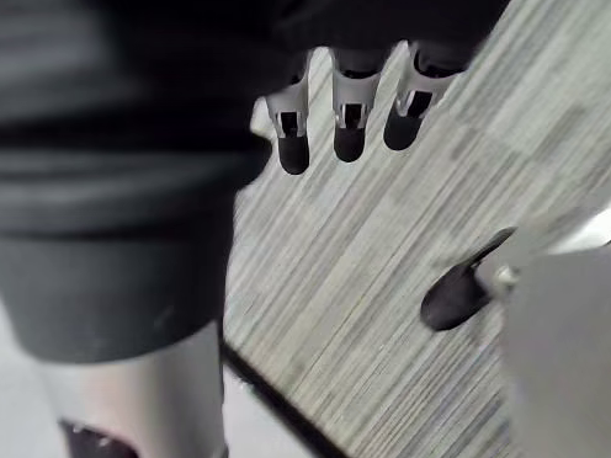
is point 160,367 closer than 0.04 meters to the camera
[1] No [2] Yes
1
please estimate depth for point 362,213
[1] 0.642 meters [2] 1.339 meters
1
What is the distance between point 160,367 and point 157,257, measured point to point?
[1] 0.051 meters [2] 0.078 meters [3] 0.034 meters [4] 0.022 meters
4
